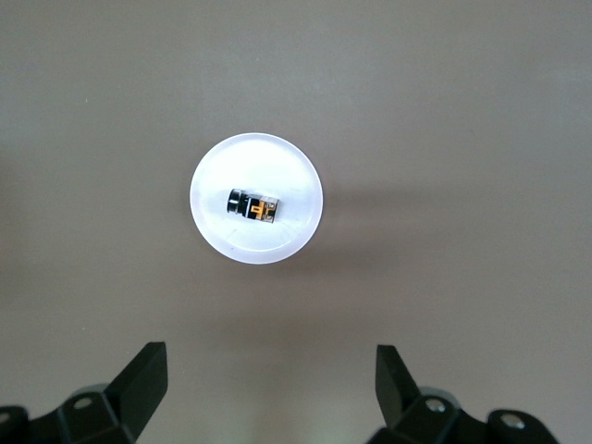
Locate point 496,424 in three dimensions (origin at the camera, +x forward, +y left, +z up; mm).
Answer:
(96, -54, -54)

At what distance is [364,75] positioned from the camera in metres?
0.479

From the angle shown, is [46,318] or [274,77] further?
[46,318]

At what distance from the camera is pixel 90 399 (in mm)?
109

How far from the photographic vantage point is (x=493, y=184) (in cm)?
51.1

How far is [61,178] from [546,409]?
846 mm

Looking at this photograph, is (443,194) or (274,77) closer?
(274,77)

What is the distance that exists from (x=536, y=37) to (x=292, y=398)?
25.14 inches

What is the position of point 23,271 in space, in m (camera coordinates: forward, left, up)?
(0.545, 0.422, -0.074)

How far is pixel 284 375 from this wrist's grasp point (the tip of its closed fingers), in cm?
46.0

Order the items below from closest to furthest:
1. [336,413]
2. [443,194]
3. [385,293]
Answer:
[443,194] < [385,293] < [336,413]

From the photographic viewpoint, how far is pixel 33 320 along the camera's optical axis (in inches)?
22.19

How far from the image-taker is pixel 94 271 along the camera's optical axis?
0.545 metres

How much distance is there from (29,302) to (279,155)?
0.456 metres

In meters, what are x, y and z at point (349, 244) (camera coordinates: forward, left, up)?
(0.533, -0.076, -0.031)

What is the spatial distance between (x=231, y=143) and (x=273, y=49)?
13.6 centimetres

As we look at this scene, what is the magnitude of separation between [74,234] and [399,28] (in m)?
0.545

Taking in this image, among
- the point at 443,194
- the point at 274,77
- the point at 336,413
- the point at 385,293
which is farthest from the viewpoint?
the point at 336,413

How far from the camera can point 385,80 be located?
0.480 metres

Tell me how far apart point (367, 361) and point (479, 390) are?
0.195 metres

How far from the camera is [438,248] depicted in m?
0.533

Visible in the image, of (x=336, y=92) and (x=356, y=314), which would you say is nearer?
(x=336, y=92)

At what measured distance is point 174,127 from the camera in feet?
1.627

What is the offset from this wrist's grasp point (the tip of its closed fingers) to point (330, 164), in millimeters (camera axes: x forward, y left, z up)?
(343, -57, 143)

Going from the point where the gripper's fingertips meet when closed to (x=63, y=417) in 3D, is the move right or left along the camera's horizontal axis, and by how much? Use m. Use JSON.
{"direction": "left", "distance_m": 0.056}

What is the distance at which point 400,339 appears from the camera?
56.6 centimetres

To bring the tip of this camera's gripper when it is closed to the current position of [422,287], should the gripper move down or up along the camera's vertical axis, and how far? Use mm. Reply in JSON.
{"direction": "down", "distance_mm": 38}
